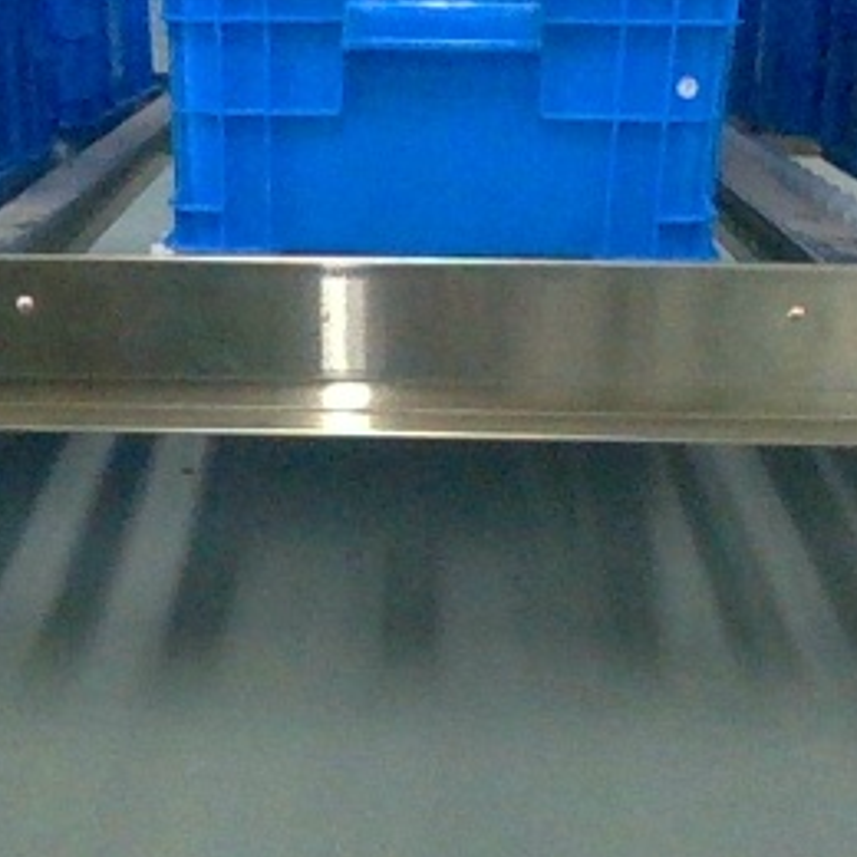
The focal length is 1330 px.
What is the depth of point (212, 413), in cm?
74.4
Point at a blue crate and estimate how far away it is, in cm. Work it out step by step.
Location: (440, 97)
Edge pixels: (174, 93), (724, 101)
Apparent size = √((724 - 174)² + (101 - 93)²) = 550 px
True size ≈ 30.2 cm
Depth = focal length × true size / apparent size = 1330 × 30.2 / 550 = 73.0 cm
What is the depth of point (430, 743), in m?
0.93
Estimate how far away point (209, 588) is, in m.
1.10
